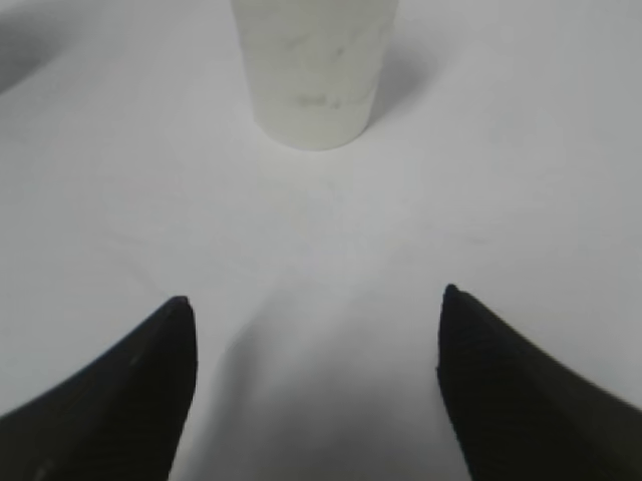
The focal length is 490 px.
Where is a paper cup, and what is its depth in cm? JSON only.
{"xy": [313, 70], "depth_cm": 17.5}
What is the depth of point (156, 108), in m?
0.228
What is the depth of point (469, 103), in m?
0.236
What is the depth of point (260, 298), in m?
0.166
